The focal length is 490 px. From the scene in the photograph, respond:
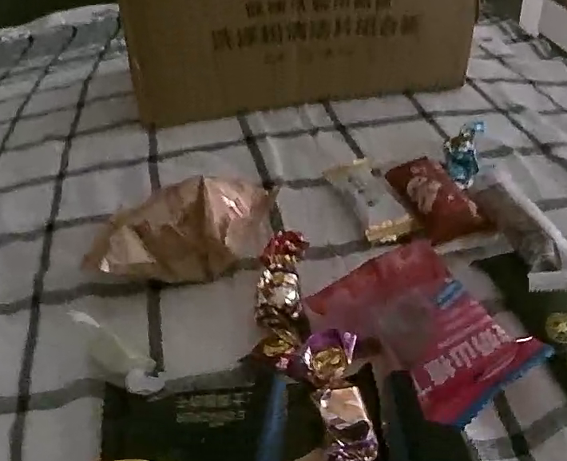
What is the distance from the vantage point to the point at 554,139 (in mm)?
279

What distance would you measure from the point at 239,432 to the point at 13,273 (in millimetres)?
178

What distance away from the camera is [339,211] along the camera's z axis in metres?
0.235

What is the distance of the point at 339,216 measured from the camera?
0.233 m

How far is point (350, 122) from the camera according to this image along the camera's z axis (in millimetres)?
301

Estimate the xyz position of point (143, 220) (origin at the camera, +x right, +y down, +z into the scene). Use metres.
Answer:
(-0.056, -0.004, 0.191)

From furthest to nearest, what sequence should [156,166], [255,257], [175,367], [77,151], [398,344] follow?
1. [77,151]
2. [156,166]
3. [255,257]
4. [175,367]
5. [398,344]

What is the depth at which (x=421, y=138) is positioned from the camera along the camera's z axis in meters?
0.285

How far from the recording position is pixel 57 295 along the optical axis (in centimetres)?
20.4

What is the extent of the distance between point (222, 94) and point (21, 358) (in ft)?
0.646

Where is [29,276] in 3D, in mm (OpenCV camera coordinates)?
(-123, 20, 214)

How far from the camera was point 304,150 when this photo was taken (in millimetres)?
278

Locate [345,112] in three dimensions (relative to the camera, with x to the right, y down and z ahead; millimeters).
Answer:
(39, -77, 313)

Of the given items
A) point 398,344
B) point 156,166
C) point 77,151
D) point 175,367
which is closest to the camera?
point 398,344

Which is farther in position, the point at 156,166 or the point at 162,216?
the point at 156,166

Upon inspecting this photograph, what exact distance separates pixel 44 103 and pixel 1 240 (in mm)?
179

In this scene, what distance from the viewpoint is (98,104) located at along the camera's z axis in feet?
1.154

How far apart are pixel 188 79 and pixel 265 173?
8.4 centimetres

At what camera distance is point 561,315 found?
0.165 metres

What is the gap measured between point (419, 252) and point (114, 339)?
4.88 inches

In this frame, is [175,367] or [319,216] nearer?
[175,367]

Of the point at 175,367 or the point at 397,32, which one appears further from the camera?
the point at 397,32

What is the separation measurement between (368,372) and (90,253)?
0.119 m
